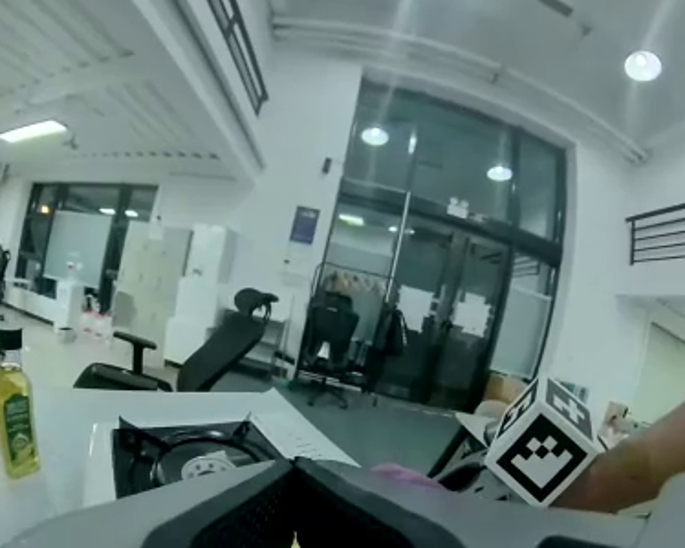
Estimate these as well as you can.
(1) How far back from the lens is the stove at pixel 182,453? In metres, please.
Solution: It's roughly 0.247 m from the lens.
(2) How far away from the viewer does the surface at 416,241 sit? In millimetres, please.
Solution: Its depth is about 3795 mm.
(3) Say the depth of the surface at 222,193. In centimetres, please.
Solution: Approximately 336.3 cm.
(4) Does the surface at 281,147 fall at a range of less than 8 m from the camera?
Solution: Yes
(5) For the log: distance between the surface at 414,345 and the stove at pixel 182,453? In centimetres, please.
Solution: 365.1 cm
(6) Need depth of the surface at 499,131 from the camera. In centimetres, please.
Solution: It's about 417.8 cm away.
